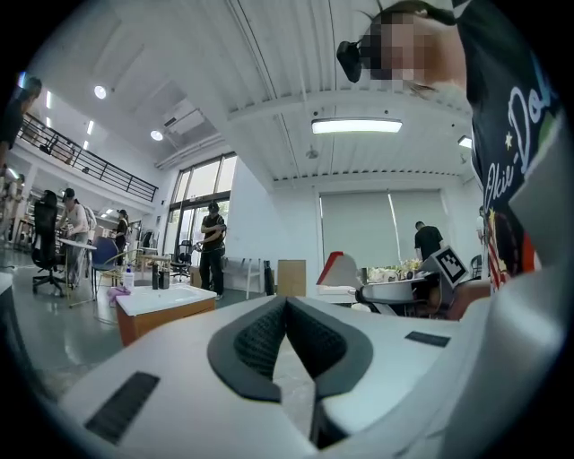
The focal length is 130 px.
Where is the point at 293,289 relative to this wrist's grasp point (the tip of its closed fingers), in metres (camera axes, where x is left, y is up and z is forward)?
(-0.161, -1.263, 2.506)

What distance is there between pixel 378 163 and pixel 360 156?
0.55 m

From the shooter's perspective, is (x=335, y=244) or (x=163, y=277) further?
(x=335, y=244)

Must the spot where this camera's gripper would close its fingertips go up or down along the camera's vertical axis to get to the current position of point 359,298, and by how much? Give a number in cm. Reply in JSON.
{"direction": "down", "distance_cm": 5.8}

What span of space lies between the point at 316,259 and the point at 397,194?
102.42 inches

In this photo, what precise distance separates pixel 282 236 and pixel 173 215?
15.544 feet

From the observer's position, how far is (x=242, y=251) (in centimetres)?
307.9

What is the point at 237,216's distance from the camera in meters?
3.35

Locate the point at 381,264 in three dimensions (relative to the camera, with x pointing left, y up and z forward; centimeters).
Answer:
(-208.6, -86.2, 250.4)

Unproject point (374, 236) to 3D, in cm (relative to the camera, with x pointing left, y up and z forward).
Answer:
(-196.8, -24.1, 266.4)

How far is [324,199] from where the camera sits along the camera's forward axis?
3.08m

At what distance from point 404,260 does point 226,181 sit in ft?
17.83

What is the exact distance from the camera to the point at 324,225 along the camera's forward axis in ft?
9.63

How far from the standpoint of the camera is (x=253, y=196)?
3.37 metres

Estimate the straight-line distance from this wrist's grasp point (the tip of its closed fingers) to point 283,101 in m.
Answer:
1.88

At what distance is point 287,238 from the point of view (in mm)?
2936

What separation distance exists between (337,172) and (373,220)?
136.9 centimetres

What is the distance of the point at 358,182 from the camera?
285.7cm

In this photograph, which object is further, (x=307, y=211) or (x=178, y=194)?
(x=178, y=194)

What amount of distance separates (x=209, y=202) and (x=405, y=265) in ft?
18.60

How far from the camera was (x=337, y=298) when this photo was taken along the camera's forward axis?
2407 millimetres

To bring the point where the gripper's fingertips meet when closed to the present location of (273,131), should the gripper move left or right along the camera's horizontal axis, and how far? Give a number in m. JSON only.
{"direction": "left", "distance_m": 0.196}

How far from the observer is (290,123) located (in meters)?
1.65

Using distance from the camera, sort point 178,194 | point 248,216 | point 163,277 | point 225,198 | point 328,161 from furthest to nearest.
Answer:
point 178,194 > point 225,198 > point 248,216 > point 328,161 > point 163,277

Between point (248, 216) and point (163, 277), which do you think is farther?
point (248, 216)

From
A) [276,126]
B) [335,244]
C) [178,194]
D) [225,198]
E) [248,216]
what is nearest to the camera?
[276,126]

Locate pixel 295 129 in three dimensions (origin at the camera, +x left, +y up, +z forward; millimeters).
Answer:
(-149, 1428, 1754)
